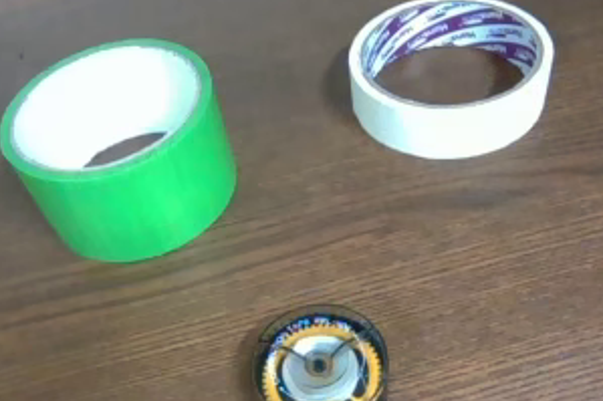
<question>The tape roll located at <126, 206> — how wide is it in reality? I need it in cm. Digits only.</question>
<answer>8.2</answer>
